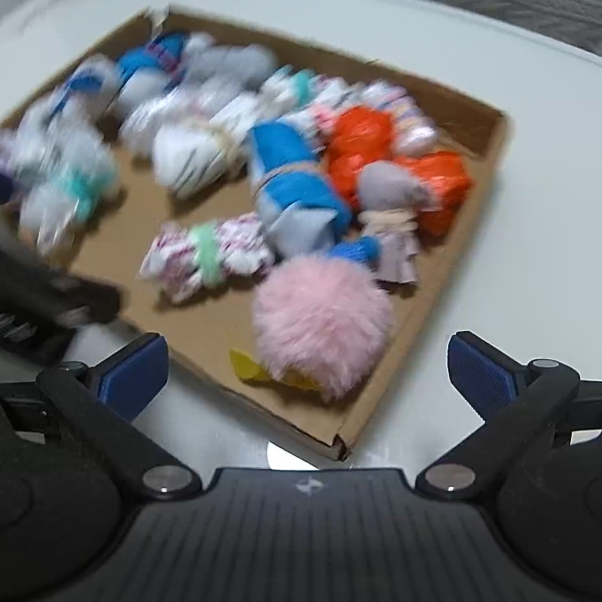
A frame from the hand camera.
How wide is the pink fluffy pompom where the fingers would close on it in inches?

2.3 inches.

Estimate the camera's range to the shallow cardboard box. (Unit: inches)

10.3 inches.

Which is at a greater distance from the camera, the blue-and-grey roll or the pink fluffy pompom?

The blue-and-grey roll.

